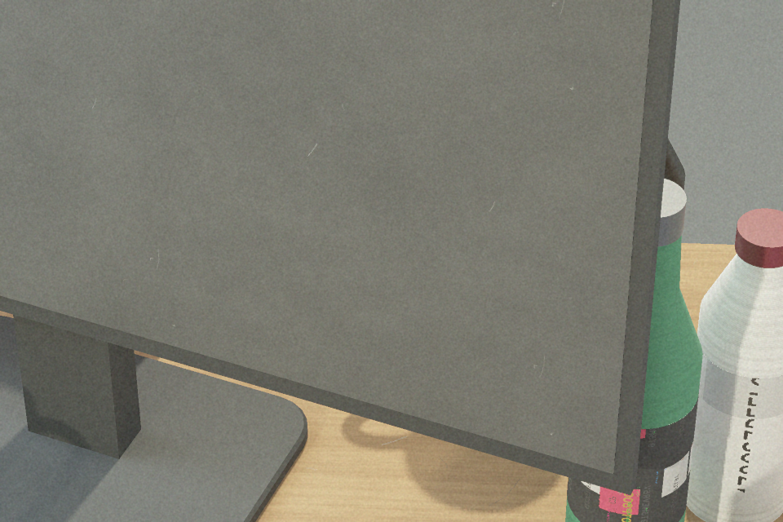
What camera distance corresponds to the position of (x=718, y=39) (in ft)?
9.650

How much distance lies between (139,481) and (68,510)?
0.135 feet

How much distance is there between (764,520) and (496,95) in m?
0.345

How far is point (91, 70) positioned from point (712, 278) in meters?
0.457

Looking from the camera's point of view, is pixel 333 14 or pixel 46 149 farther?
pixel 46 149

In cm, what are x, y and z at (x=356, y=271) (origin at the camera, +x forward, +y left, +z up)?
(110.6, 1.6, -0.5)

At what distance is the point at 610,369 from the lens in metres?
1.079

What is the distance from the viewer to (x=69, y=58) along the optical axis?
43.22 inches

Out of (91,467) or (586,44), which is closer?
(586,44)

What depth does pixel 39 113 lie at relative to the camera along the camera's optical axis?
1.127m

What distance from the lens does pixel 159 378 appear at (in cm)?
132.2

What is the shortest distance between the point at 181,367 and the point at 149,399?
0.134 feet

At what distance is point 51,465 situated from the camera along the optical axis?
1.269 meters

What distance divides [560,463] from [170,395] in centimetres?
27.2

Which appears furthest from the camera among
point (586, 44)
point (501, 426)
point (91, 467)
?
point (91, 467)

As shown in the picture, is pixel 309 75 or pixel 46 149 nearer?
pixel 309 75

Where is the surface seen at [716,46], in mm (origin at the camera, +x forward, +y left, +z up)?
(2929, -396, 261)

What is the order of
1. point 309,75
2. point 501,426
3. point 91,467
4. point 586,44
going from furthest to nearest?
1. point 91,467
2. point 501,426
3. point 309,75
4. point 586,44

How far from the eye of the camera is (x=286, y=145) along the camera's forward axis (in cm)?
107.6

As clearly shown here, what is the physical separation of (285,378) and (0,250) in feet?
0.519

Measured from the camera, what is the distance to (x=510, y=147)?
1025 mm

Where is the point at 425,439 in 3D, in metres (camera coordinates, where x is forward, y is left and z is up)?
(1.299, -0.018, -0.096)

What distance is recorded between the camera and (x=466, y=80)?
39.88 inches
